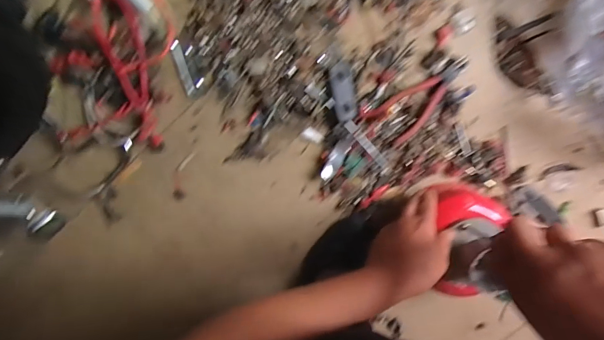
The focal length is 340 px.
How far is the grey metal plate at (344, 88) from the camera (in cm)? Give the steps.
Edges: (337, 62), (350, 120)
Real span ≈ 8.3 cm
Apparent span = √((350 − 337)² + (120 − 62)²) = 59 px
Depth = focal length × real span / apparent span = 340 × 8.3 / 59 = 47.8 cm
